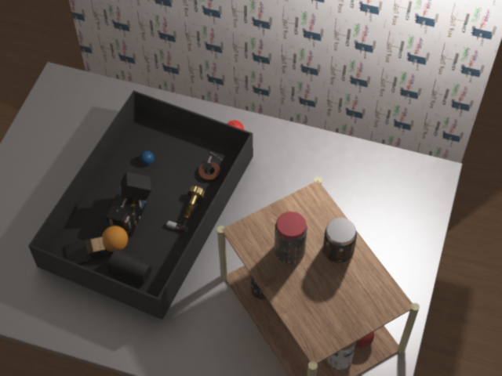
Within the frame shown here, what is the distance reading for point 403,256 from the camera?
259.1 centimetres

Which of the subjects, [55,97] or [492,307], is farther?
[492,307]

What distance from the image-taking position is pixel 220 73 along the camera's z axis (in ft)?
10.305

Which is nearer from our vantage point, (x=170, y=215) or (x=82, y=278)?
(x=82, y=278)

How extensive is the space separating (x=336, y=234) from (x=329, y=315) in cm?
19.6

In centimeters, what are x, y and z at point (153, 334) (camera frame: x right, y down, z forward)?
(-26.4, 39.5, 246.3)

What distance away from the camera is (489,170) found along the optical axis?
3.758 metres

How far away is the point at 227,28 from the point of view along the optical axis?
2.943 metres

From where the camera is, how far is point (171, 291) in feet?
8.094

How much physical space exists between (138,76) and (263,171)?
786 mm

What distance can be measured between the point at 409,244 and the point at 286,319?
1.894 ft

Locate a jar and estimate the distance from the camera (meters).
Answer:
(290, 237), 2.175 meters

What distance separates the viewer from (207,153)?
109.92 inches

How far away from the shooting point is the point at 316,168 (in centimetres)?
276.1

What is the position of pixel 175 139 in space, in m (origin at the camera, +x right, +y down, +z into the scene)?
(-0.234, -0.152, 2.822)

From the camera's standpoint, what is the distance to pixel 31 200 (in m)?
2.704

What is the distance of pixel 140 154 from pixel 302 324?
84.1cm

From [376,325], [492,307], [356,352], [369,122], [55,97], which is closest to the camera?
[376,325]
